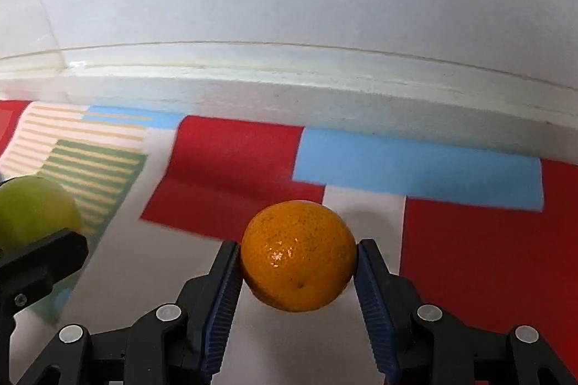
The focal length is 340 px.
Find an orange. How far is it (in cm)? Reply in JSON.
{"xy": [297, 249], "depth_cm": 10.2}
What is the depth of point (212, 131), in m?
0.22
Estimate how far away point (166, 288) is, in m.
0.16
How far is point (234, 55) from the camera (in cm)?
21.4
